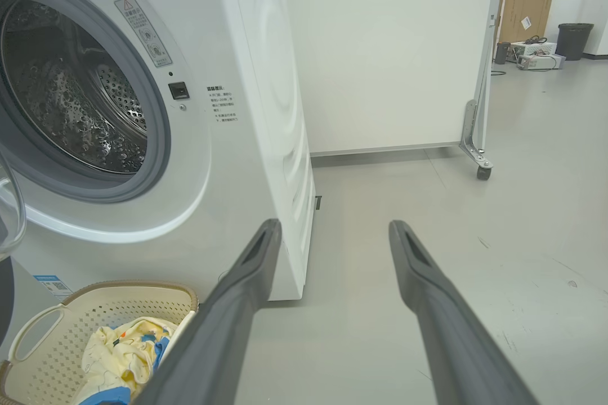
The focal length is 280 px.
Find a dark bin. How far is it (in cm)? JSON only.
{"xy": [568, 40], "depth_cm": 230.3}
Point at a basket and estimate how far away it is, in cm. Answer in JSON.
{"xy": [104, 304], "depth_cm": 54.9}
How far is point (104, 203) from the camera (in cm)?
47.7
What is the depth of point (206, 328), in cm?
6.7
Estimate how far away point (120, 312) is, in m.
0.564
